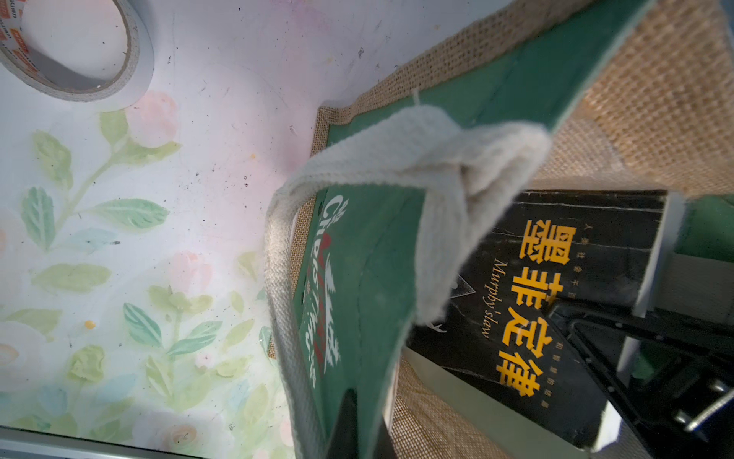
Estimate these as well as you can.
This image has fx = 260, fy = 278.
Quick one: depth of the spot at pixel column 156, row 173 (centimetres)? Return JSON.
Answer: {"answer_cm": 22.8}
Quick one: depth of the black book at column 556, row 278 (centimetres)? Return JSON.
Answer: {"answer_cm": 19.6}
Quick one: depth of the spot at pixel column 130, row 322 (centimetres)? Return JSON.
Answer: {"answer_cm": 24.3}
Quick one: depth of the spot at pixel column 102, row 315 (centimetres)? Return JSON.
Answer: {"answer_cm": 23.5}
Quick one: depth of the spot at pixel column 157, row 135 (centimetres)? Return JSON.
Answer: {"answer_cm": 22.3}
Quick one: depth of the spot at pixel column 189, row 229 (centimetres)? Return JSON.
Answer: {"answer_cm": 24.3}
